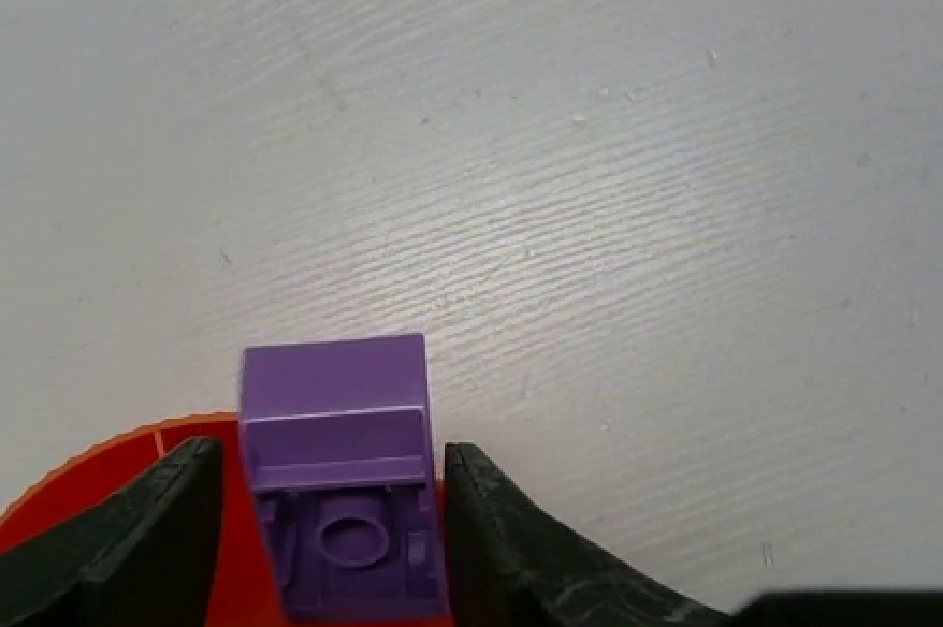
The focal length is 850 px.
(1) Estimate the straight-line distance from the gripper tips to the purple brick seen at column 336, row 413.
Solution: That's about 1.6 cm.
